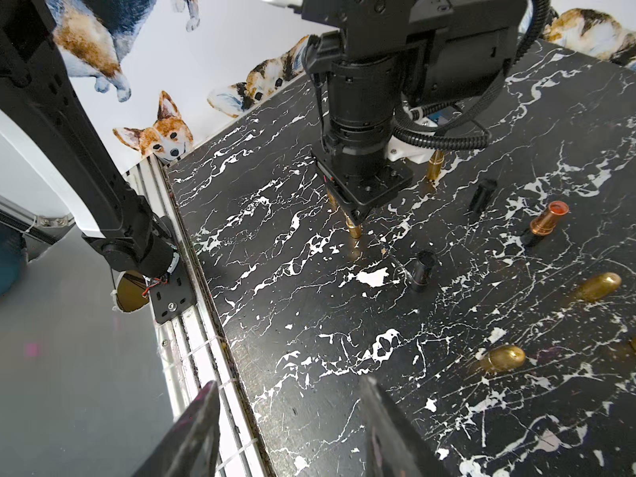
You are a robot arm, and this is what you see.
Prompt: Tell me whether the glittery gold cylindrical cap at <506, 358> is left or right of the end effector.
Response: From what I can see, right.

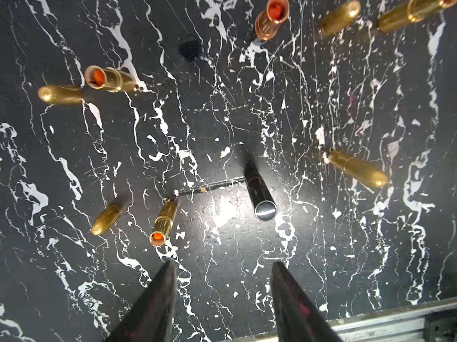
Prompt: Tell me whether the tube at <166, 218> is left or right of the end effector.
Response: From what I can see, left.

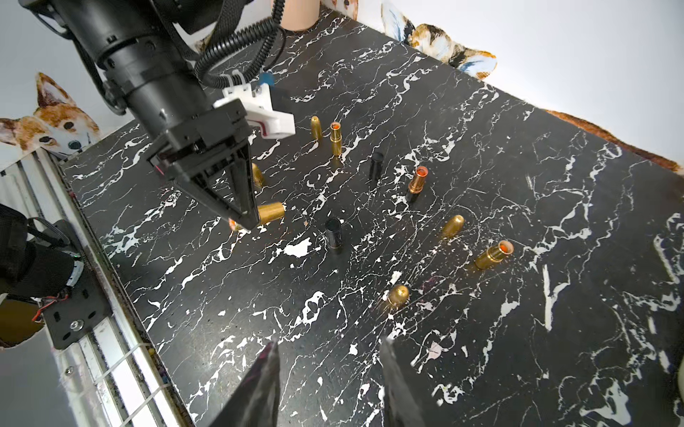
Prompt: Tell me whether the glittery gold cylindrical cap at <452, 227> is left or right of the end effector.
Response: From what I can see, right.

